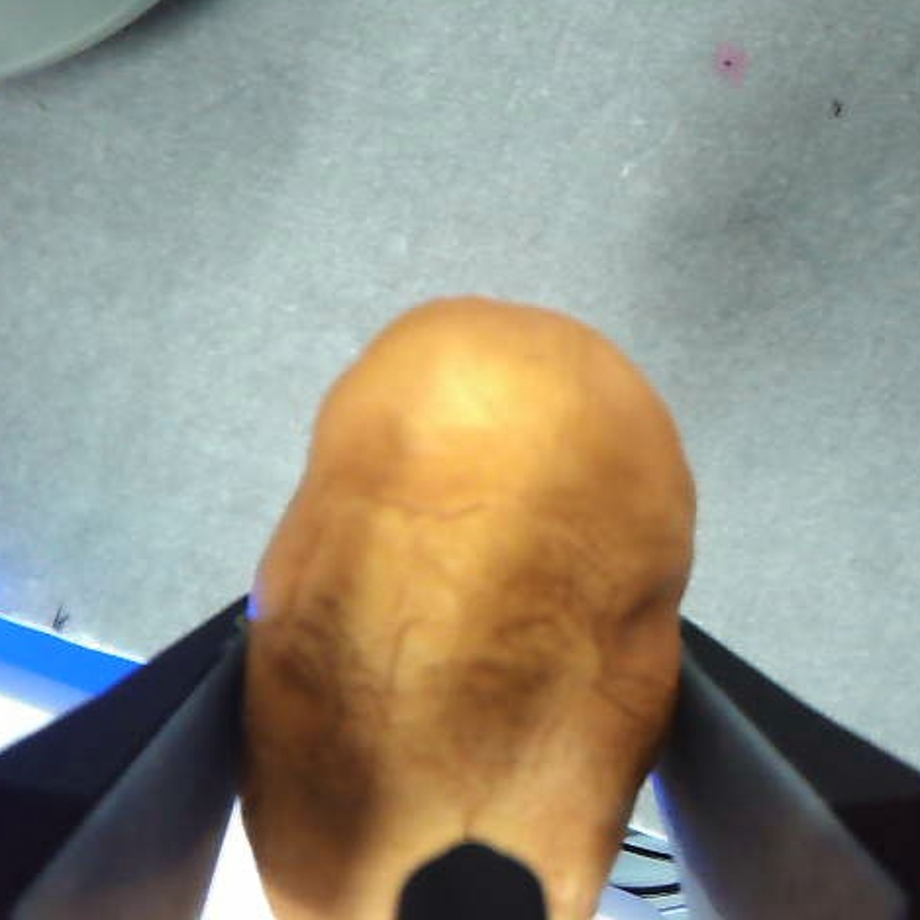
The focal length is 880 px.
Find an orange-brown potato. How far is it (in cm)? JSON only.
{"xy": [473, 489], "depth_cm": 8.9}
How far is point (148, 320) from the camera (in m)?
0.303
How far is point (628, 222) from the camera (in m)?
0.292
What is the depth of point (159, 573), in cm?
31.4
